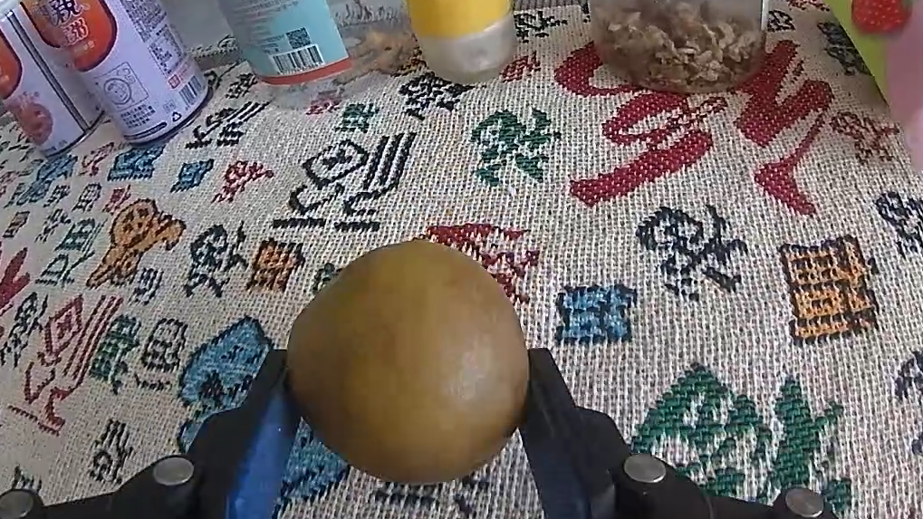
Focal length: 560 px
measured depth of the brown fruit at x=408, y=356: 9.2 cm
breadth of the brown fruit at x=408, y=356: 4.5 cm
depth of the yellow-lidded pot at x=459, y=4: 20.9 cm
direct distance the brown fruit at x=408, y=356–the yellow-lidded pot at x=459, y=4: 16.0 cm
